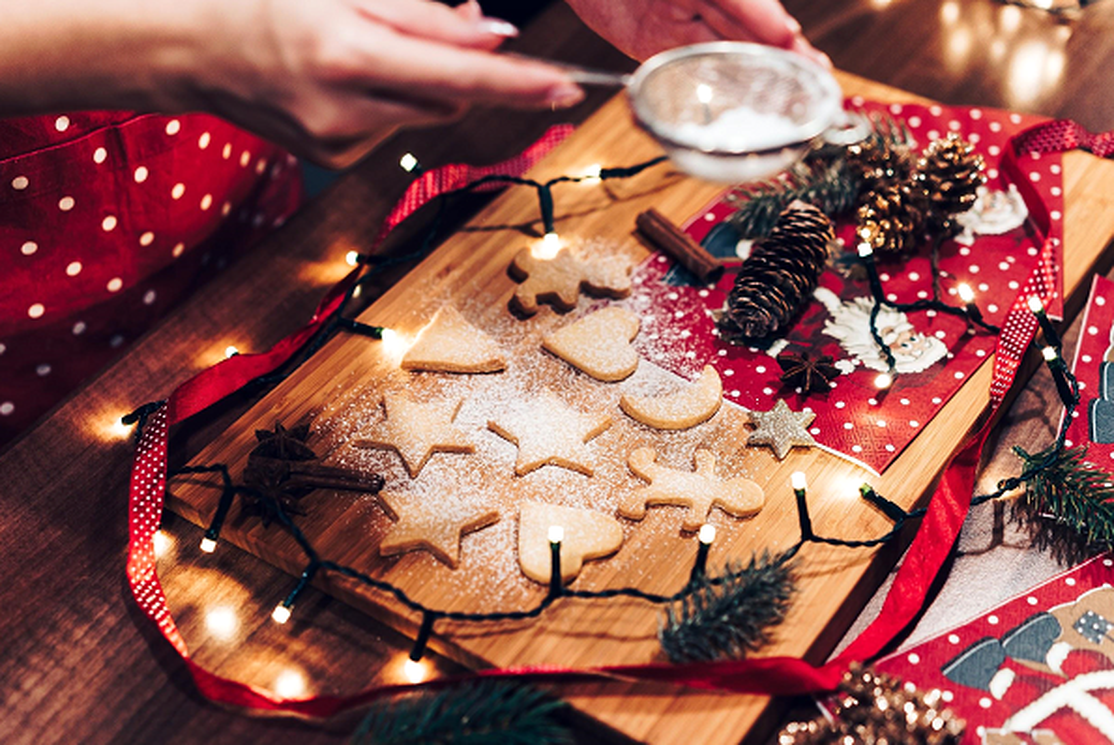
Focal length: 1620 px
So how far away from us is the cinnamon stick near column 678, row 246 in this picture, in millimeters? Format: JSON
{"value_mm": 986}

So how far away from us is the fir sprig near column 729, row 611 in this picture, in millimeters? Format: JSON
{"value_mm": 791}

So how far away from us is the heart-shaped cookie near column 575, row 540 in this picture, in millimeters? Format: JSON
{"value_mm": 825}

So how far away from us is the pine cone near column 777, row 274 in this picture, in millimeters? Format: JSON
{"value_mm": 931}

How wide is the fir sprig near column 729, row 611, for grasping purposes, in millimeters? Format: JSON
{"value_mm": 43}

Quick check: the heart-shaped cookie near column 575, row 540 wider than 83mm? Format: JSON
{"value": false}

